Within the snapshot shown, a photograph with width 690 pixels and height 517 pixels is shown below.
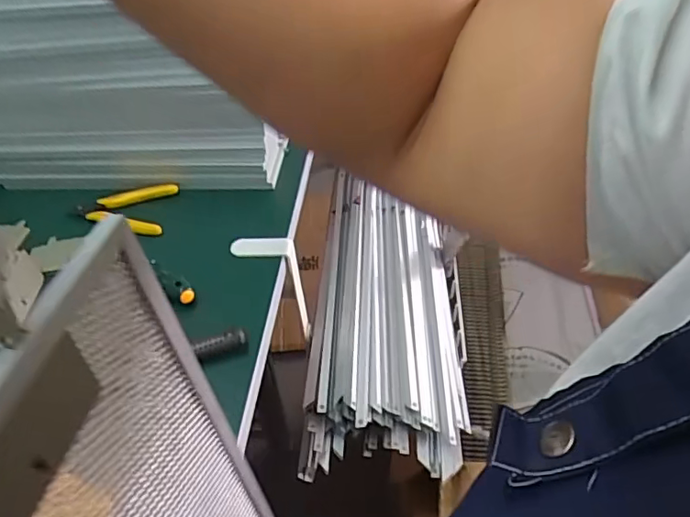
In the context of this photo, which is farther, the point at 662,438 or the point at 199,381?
the point at 199,381

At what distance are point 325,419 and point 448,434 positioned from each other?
13.0cm

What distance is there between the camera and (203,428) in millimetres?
337

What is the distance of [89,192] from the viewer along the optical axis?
26.71 inches

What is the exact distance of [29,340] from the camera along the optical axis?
20.0 cm

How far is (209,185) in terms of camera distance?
63.9cm

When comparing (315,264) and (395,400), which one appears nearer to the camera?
(395,400)

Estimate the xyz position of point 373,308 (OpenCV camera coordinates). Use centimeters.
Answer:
(2.9, 4.9, 53.9)

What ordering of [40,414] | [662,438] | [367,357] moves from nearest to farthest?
[662,438] → [40,414] → [367,357]

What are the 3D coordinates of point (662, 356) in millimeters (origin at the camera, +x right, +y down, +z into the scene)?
(101, 31, 173)

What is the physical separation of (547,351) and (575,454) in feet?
2.212

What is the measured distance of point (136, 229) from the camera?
0.580m

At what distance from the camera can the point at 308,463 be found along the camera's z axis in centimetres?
56.9

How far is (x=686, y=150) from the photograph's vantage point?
0.176 m

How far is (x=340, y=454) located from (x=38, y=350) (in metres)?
0.433

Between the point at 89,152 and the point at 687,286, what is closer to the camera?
the point at 687,286

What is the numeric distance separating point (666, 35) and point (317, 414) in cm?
49.6

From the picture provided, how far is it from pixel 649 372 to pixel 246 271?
1.432 ft

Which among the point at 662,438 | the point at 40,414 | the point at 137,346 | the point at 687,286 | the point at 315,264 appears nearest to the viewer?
the point at 662,438

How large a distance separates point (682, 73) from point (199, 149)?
0.512 m

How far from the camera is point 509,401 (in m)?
0.776

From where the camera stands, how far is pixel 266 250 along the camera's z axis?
0.553 meters

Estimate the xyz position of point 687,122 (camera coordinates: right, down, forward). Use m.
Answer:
(0.110, -0.044, 0.175)
